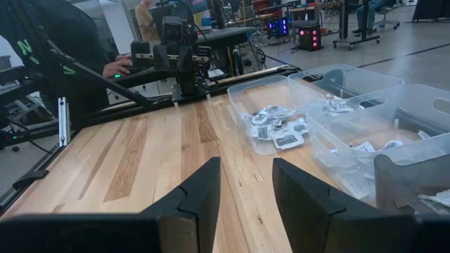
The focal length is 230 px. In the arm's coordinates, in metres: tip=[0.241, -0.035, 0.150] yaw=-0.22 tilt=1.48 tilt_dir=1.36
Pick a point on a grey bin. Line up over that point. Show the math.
Grey bin: pixel (422, 175)
Spot straight below the gripper: below the picture
Gap right in the picture ≈ 0.187 m
Gap up in the picture ≈ 0.109 m
Picture right, in the arm's axes = (cos(yaw), sin(yaw)) = (cos(-0.22), sin(-0.22)) = (0.976, -0.218)
Picture up, in the arm's axes = (-sin(yaw), cos(yaw)) = (0.218, 0.976)
Move = gap right · picture right + gap up · picture up = 0.187 · (0.976, -0.218) + 0.109 · (0.218, 0.976) = (0.206, 0.066) m
New position = tip + move = (0.241, -0.035) + (0.206, 0.066) = (0.447, 0.031) m
Distance to move = √(0.206² + 0.066²) = 0.216 m
Lined up before moving (within 0.02 m)? 0.216 ≥ 0.02, so no
